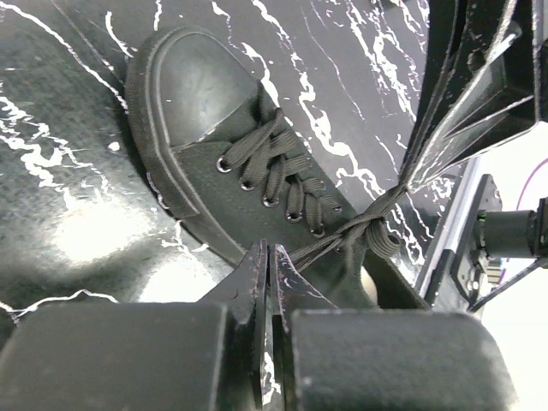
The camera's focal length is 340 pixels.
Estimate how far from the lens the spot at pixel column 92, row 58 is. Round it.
The depth is 18 cm.
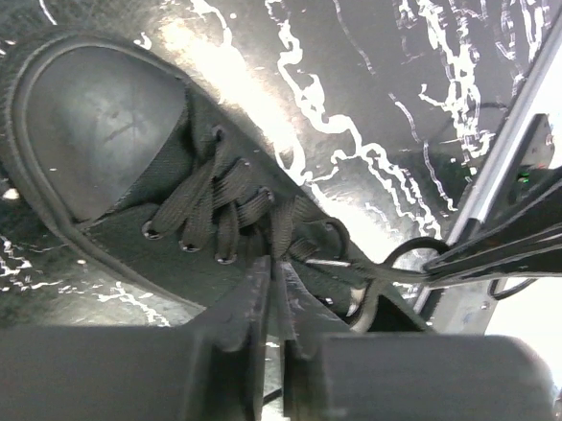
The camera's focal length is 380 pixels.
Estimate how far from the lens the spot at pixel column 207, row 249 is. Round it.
The depth is 16 cm.
